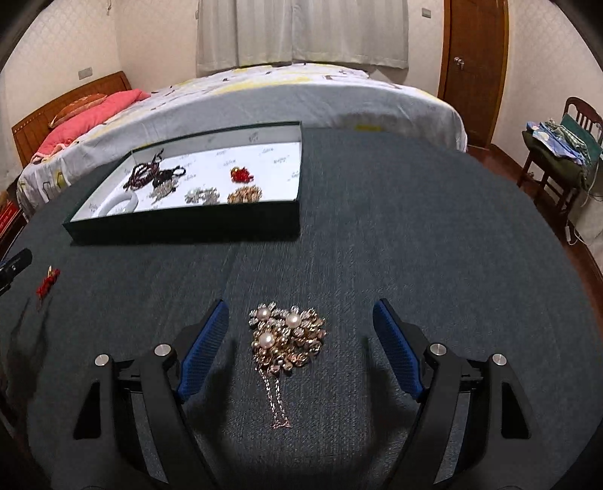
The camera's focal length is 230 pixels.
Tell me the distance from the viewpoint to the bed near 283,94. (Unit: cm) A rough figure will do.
44

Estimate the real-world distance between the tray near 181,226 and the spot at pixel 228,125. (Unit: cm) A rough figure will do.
39

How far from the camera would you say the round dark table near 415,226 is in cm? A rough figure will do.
21

